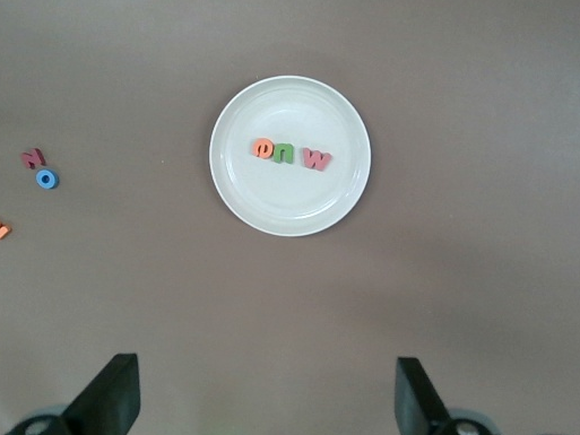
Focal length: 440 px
Of the spot at (92, 384) and the spot at (488, 20), the one nearer the lens is the spot at (92, 384).
Going straight from the spot at (248, 309) to the round cream-beige plate at (285, 200) covers 167 mm.
Relative to the camera, the round cream-beige plate at (285, 200) sits at a depth of 574 mm.
Of the spot at (403, 324) and the spot at (75, 6), the lower depth value goes to the spot at (75, 6).
From where the picture was taken, the spot at (424, 70) is about 526 mm away.
From the viewpoint of this photo, the spot at (248, 309) is 622 mm away.
